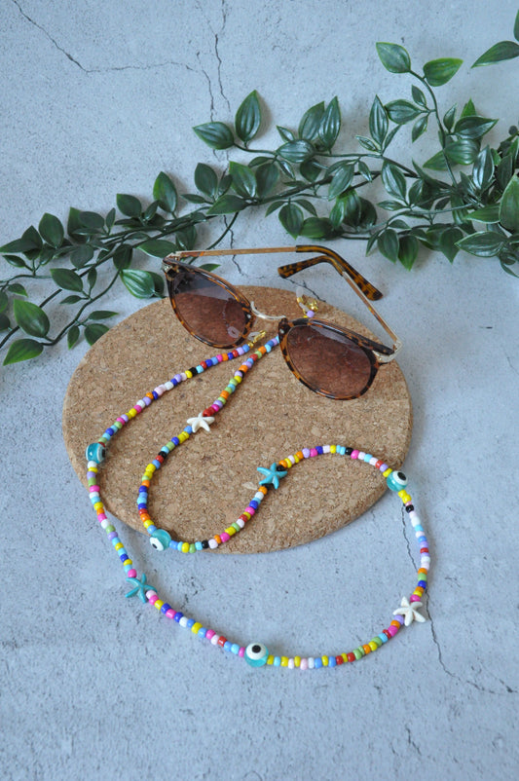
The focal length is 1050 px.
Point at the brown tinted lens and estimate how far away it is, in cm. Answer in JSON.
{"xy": [329, 360], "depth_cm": 58.5}
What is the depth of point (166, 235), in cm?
68.0
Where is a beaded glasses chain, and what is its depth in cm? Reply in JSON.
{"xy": [214, 541], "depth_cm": 53.9}
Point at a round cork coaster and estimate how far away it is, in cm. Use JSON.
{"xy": [233, 434], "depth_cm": 58.6}
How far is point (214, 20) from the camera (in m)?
0.656
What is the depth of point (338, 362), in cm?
58.2
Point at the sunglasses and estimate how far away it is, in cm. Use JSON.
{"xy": [297, 338], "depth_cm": 58.9}
